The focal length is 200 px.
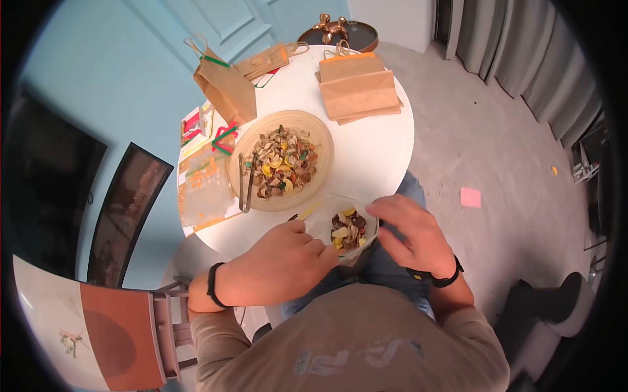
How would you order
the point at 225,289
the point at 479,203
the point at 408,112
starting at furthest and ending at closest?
the point at 479,203
the point at 408,112
the point at 225,289

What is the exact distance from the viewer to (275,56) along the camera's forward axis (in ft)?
2.39

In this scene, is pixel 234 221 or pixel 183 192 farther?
pixel 183 192

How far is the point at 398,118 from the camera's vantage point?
1.615 feet

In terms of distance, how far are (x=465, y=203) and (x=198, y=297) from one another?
4.063 feet

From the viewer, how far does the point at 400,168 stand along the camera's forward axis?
1.497ft

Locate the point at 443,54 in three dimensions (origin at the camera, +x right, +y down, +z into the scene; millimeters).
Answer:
(1286, -1282, 1227)

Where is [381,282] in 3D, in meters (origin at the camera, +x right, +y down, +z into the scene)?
(0.209, 0.257, 0.495)

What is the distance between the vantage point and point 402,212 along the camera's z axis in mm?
225

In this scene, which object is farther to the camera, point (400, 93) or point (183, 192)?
point (183, 192)

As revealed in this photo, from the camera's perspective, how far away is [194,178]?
2.056 ft

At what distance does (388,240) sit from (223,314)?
1.086 ft

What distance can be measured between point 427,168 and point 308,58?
849 mm

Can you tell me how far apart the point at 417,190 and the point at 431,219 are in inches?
13.51

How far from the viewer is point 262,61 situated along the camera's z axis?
0.73 meters

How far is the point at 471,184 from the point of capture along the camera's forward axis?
0.88 m

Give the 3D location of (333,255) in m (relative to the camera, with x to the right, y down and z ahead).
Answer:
(0.033, 0.082, 0.244)

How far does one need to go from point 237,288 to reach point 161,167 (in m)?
1.09

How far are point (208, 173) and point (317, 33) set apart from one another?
3.418 ft

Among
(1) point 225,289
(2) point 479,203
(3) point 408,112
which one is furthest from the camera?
(2) point 479,203

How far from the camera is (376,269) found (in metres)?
0.55

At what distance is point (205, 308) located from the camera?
30.4 centimetres
